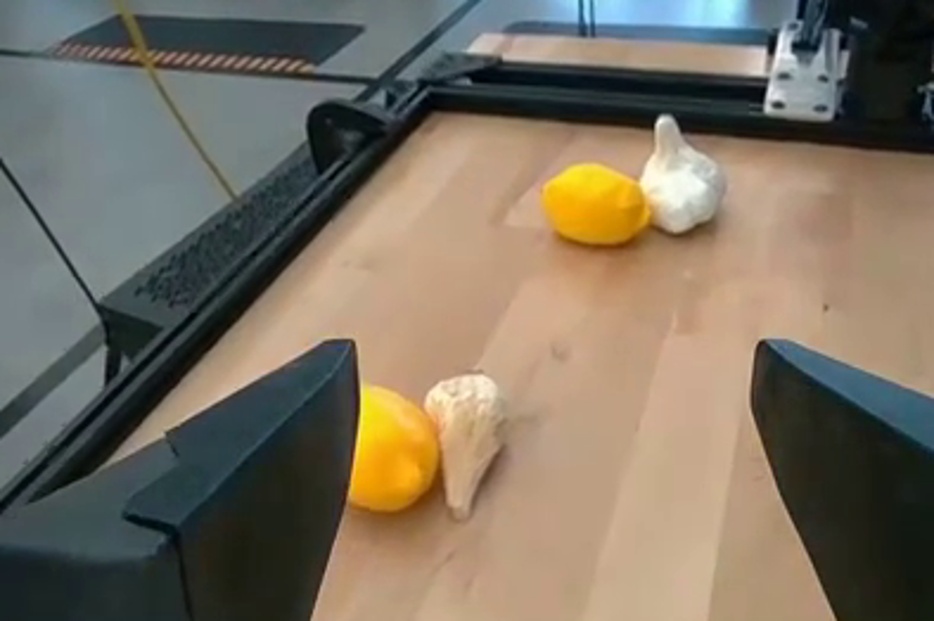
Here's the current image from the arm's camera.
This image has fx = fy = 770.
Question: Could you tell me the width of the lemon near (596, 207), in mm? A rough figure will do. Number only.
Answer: 66

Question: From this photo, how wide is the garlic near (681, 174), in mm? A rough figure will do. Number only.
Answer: 54

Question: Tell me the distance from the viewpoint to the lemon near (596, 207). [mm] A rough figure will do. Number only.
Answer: 480

